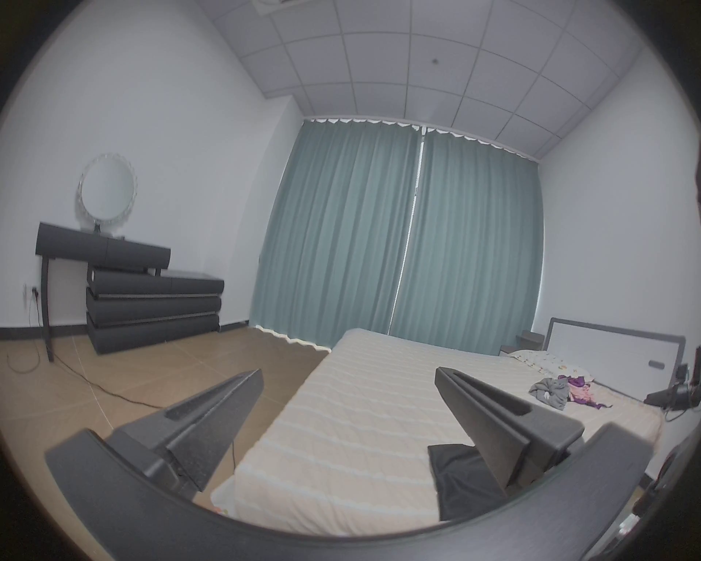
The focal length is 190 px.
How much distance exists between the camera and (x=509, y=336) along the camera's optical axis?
1698mm

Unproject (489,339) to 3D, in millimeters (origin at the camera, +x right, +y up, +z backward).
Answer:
(1507, -624, -1695)

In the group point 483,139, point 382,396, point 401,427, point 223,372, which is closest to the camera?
point 401,427

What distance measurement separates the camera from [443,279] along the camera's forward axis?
5.890 ft

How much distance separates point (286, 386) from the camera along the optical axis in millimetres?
1192

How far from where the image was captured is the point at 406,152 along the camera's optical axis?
1.892 metres

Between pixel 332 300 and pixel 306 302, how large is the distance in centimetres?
29.2

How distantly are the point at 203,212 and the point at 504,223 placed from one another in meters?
3.173

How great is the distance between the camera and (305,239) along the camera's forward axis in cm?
204.5

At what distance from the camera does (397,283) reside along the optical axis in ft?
6.128

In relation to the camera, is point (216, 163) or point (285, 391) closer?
point (285, 391)

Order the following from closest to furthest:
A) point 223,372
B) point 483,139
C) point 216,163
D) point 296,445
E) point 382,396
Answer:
point 296,445
point 382,396
point 223,372
point 216,163
point 483,139

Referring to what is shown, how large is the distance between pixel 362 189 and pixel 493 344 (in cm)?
223.4

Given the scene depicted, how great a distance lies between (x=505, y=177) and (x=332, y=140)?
219.1 centimetres

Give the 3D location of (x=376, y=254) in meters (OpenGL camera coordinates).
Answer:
(0.284, 0.266, -1.914)

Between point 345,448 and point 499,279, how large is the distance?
7.037ft

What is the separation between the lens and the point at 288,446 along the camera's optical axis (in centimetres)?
31.3

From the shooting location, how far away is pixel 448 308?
1776 mm

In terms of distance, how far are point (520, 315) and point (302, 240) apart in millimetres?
2608

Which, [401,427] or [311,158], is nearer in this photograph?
[401,427]

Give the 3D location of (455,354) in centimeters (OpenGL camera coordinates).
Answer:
(86.8, -59.4, -135.5)

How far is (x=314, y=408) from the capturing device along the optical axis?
468 mm

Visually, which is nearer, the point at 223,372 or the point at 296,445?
the point at 296,445
